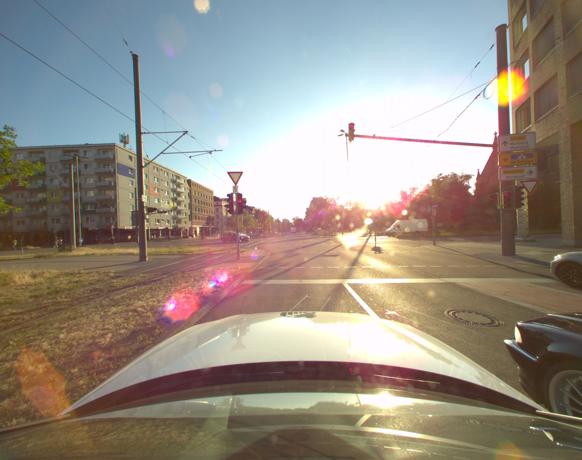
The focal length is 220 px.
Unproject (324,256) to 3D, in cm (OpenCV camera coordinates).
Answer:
(189, 147, 1212)

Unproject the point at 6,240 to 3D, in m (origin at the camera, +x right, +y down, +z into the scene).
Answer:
(-62.61, 2.16, 49.48)

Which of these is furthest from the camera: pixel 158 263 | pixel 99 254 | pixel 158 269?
pixel 99 254

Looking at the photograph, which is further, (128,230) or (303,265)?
(128,230)

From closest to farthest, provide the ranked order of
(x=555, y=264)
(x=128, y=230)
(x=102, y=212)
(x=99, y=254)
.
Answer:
(x=555, y=264), (x=99, y=254), (x=102, y=212), (x=128, y=230)

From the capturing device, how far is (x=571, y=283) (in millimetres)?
5462

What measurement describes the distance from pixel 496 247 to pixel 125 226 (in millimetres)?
60995

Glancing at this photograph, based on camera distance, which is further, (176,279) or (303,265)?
(303,265)

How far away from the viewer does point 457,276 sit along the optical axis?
265 inches

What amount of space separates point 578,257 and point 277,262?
30.2ft

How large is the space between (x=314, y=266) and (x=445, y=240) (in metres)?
21.3

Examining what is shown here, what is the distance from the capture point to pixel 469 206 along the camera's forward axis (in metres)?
52.0

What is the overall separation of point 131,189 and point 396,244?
57.0 m

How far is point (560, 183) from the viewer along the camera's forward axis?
41.5 feet

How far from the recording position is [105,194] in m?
47.5

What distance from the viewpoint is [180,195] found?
71.7 meters

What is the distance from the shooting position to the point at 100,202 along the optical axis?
155ft

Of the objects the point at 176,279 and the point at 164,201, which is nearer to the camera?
the point at 176,279

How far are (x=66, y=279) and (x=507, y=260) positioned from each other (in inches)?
705

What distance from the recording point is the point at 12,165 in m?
7.20

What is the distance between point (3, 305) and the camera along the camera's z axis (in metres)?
5.23

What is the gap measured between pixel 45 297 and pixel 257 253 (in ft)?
32.1

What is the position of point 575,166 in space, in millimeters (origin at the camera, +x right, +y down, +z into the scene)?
(15948, -3484, 11867)
